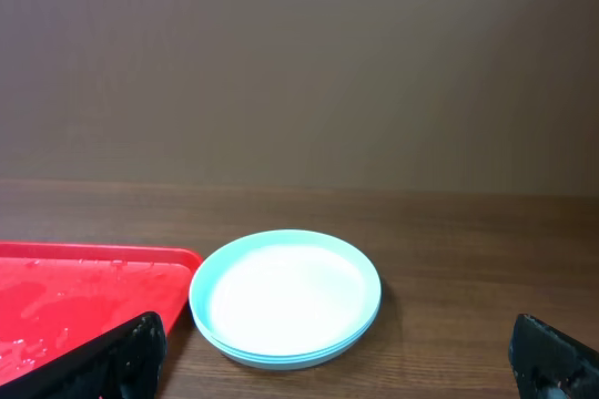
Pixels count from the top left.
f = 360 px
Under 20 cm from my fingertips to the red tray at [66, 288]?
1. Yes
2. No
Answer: 2
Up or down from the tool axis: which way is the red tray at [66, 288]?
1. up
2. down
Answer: 2
